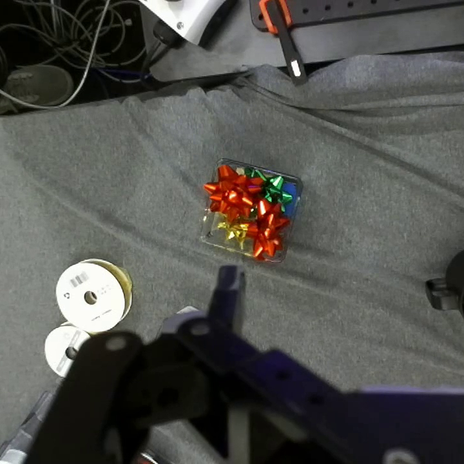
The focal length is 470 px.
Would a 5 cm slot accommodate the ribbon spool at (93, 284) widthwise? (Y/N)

N

